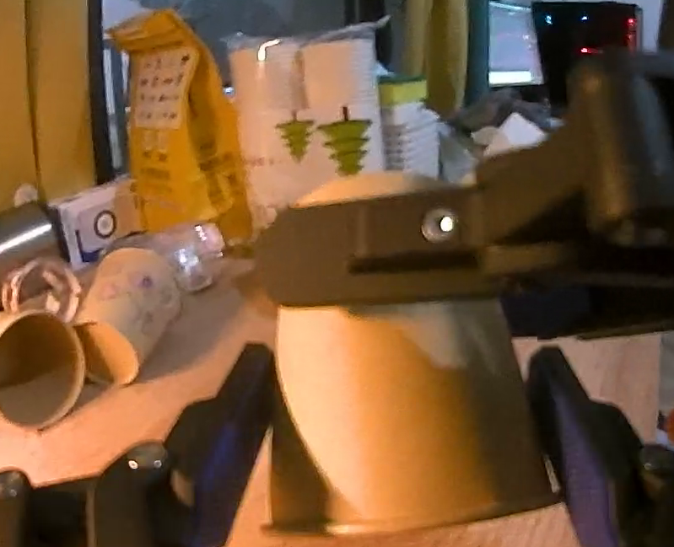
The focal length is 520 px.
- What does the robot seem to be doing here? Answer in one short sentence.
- It seems to be gripping an upside-down cup.
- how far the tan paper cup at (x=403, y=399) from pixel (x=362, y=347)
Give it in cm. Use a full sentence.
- The direct distance between the tan paper cup at (x=403, y=399) and pixel (x=362, y=347) works out to 1.3 centimetres.
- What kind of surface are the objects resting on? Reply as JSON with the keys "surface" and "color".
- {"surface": "tabletop", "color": "light brown"}
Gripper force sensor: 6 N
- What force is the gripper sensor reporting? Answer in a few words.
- 6 N
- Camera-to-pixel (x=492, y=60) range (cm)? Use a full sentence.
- The camera sees pixel (x=492, y=60) at a depth of 147.5 centimetres.
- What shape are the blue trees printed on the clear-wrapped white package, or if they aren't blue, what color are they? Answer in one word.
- Green
